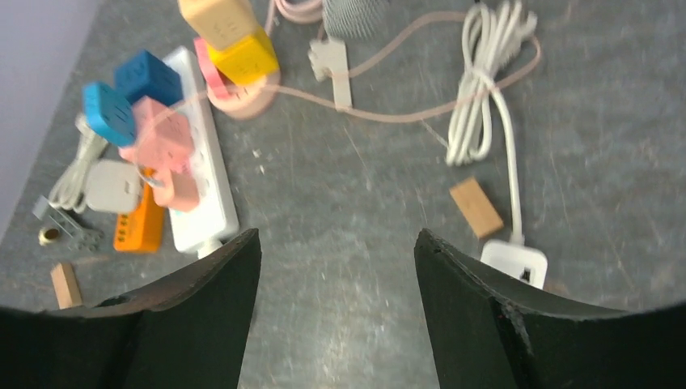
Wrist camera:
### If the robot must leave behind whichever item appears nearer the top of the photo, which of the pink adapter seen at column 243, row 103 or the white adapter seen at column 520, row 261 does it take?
the white adapter

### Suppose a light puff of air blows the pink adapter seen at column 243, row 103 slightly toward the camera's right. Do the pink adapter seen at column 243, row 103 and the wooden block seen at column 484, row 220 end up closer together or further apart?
closer together

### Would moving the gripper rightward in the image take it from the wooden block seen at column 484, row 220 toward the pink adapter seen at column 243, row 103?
no

